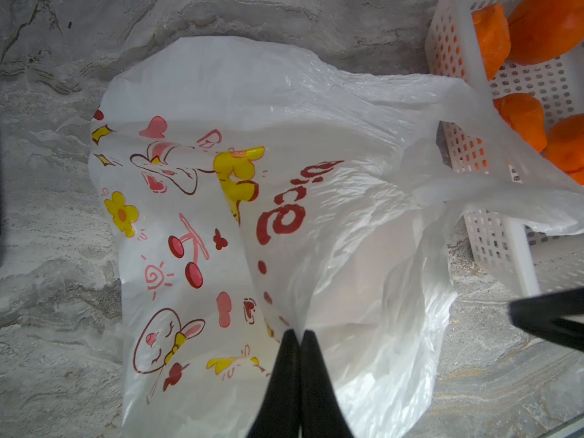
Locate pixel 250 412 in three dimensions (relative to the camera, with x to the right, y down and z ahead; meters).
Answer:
(-0.032, 0.141, 0.200)

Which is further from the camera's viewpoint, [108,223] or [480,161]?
[108,223]

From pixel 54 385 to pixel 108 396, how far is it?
0.057m

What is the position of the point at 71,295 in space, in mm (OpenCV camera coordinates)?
(-242, 78, 284)

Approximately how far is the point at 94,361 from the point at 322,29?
0.446 meters

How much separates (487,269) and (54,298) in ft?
1.560

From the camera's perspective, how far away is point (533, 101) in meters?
0.227

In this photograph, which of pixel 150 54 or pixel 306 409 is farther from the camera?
pixel 150 54

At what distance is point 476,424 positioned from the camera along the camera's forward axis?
0.941 ft

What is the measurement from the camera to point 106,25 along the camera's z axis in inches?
11.39

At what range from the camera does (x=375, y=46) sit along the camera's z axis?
294 millimetres

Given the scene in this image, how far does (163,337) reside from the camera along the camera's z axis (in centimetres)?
23.6

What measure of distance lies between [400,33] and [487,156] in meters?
0.184

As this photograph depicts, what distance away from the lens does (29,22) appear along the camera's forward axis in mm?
287

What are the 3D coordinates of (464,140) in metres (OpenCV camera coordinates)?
(0.189, -0.081, 0.257)

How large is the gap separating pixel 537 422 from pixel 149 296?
0.458 m

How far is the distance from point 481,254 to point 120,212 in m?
0.385

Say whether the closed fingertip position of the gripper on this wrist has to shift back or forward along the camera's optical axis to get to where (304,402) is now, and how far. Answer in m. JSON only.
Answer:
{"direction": "back", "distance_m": 0.032}

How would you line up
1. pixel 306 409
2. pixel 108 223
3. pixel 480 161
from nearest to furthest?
pixel 306 409 → pixel 480 161 → pixel 108 223

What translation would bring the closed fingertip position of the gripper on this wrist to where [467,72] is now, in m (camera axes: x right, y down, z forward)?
(0.159, -0.174, 0.118)

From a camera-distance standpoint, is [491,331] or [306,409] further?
[491,331]

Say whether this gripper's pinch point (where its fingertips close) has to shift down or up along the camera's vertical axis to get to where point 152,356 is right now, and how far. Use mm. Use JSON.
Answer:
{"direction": "down", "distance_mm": 69}

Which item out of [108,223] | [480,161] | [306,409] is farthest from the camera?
[108,223]

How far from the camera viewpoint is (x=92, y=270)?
11.23 inches

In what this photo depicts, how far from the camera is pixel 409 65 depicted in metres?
0.294

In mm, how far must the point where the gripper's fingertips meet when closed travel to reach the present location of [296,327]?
8

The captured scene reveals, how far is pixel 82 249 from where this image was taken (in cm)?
28.5
